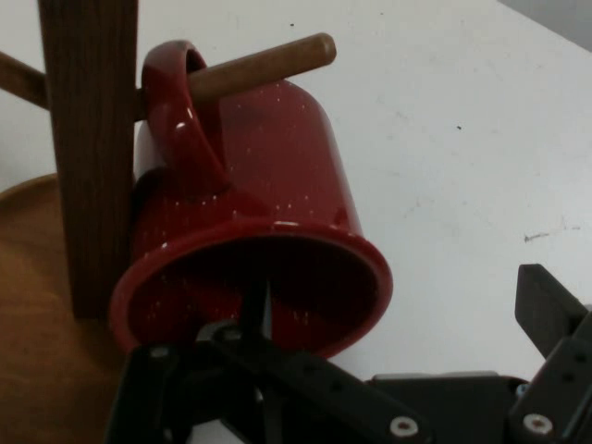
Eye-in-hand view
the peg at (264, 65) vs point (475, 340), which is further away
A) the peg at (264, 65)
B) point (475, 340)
B

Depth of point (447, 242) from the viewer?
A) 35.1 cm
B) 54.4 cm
A

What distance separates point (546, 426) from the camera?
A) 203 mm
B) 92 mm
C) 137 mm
B

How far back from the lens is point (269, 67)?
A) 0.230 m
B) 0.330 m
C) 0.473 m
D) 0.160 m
D

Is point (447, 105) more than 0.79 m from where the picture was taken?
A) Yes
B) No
B

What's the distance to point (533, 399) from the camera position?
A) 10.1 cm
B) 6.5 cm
A

